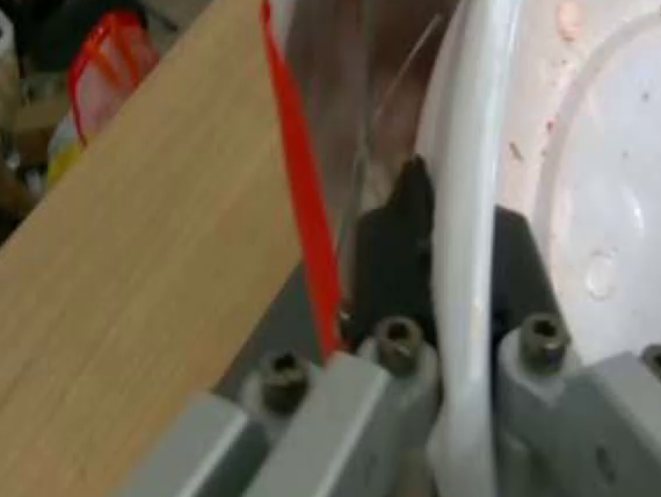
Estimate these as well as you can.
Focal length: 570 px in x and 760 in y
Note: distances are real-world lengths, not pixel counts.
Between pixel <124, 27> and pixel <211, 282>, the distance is 111 centimeters.
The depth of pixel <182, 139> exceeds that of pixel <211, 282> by 8 centimeters.
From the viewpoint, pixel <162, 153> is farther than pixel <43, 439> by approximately 9 centimeters.
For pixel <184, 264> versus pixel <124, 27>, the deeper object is pixel <124, 27>.
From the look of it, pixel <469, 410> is 10 centimeters from the camera.
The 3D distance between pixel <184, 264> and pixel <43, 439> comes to 15 centimeters.
